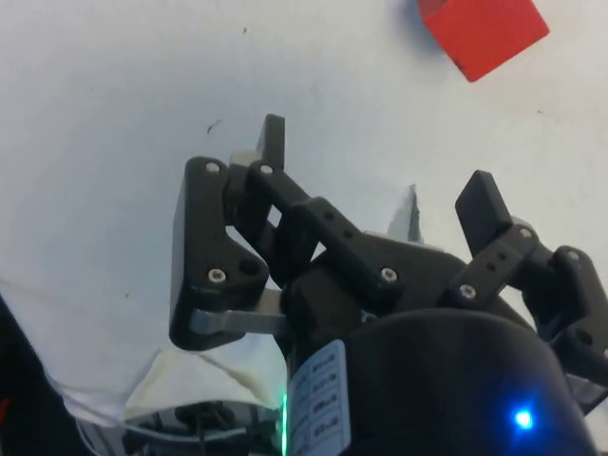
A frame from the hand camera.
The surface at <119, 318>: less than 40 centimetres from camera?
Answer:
no
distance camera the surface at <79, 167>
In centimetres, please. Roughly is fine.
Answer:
44 centimetres, roughly.
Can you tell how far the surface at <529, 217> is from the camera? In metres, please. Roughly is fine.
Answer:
0.45 metres.
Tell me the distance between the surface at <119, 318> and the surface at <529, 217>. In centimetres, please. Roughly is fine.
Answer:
Estimated: 39 centimetres.
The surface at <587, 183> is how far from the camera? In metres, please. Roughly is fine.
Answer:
I'd say 0.43 metres.
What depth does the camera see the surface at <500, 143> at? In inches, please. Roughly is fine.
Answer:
I'd estimate 16 inches.
